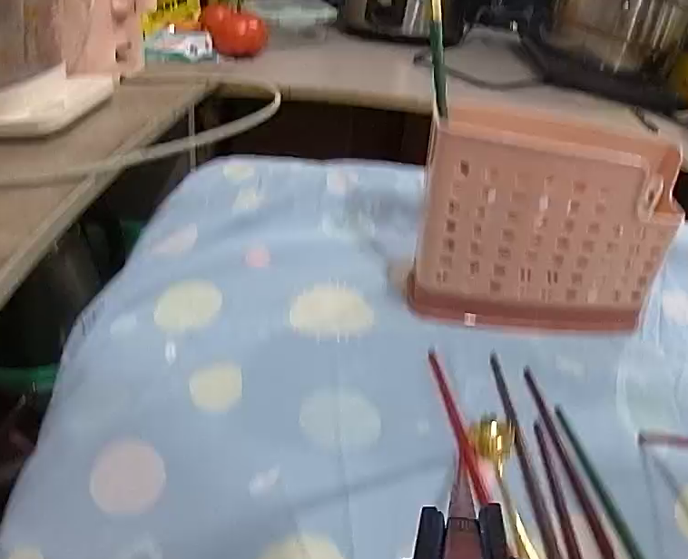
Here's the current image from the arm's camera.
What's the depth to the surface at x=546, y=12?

0.89m.

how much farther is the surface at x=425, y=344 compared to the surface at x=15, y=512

Looks like 0.12m.

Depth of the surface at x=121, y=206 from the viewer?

Approximately 0.82m.

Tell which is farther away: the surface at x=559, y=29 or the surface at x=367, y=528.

The surface at x=559, y=29, it's more distant.

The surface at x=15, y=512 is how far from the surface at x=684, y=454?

It comes to 0.42m.

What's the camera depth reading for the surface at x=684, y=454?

Approximately 0.30m.

